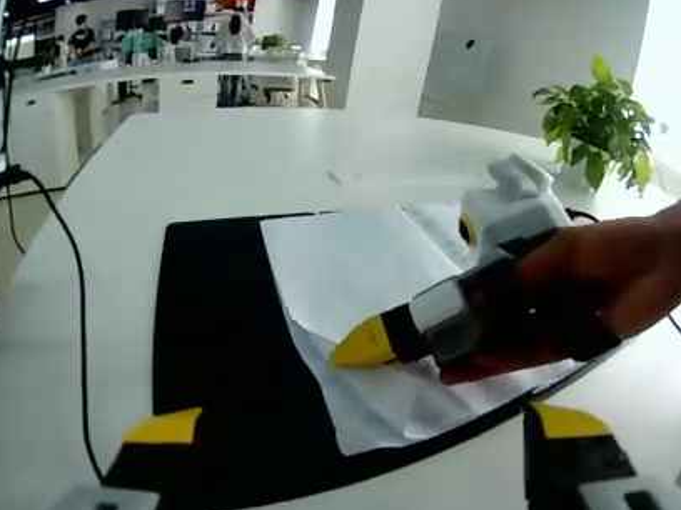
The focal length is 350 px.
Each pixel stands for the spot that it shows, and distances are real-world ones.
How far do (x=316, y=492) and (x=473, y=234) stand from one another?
0.20 metres

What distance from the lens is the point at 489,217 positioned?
0.22 meters

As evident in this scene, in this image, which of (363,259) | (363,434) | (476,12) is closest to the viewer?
(363,434)

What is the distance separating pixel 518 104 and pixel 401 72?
106.8 cm

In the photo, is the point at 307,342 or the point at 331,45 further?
the point at 331,45

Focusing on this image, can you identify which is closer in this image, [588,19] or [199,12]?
[588,19]

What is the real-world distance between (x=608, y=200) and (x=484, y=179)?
0.45 m

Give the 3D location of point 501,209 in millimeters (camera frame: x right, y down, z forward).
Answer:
(108, -31, 218)

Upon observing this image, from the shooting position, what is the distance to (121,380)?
8.08 inches

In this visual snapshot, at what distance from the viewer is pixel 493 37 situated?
264.1 centimetres

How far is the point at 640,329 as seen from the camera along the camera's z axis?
14.7 centimetres

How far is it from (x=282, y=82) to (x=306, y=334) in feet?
13.57

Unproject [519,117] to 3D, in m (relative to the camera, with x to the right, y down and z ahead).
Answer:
(1.540, -1.206, 2.605)

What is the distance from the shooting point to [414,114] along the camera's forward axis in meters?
3.04

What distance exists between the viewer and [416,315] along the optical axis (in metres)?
0.21

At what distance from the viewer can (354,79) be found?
2642 millimetres

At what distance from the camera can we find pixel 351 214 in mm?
446

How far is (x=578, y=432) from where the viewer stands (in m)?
0.07

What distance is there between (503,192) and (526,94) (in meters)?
3.01

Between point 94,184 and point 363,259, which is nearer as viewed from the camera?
point 363,259

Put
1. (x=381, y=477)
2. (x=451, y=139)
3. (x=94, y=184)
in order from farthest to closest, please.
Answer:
(x=451, y=139) > (x=94, y=184) > (x=381, y=477)

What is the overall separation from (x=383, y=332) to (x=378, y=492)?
0.339 feet

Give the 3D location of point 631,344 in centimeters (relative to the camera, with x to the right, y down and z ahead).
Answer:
(32.8, 10.4, 28.9)
